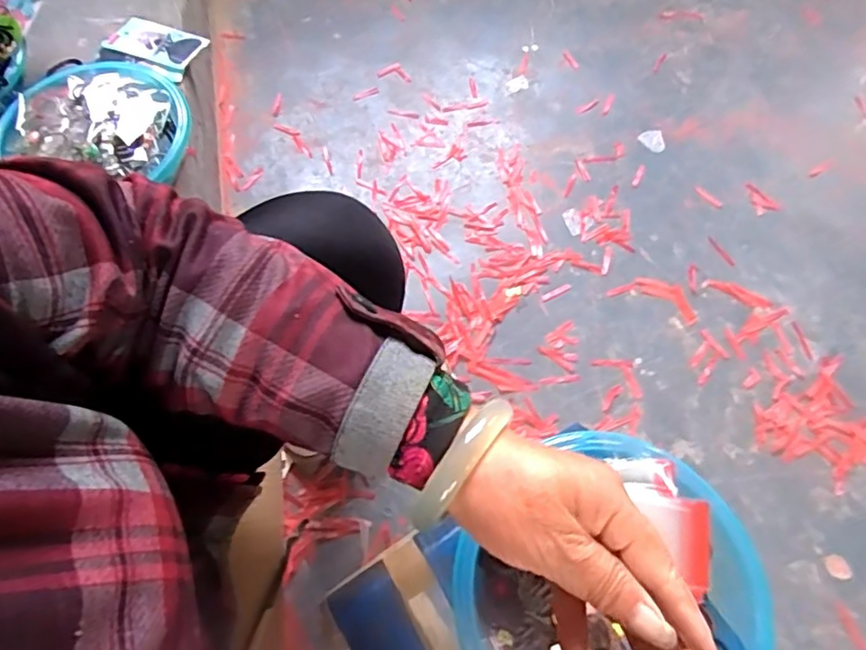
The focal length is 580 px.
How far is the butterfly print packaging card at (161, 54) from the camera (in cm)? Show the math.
Edges: (100, 55), (209, 41)
Physical size: about 16.6 cm
Size in pixels = sqrt((209 - 100)^2 + (55 - 41)^2) = 110 px
Depth = focal length * physical size / size in pixels = 580 * 16.6 / 110 = 87.5 cm
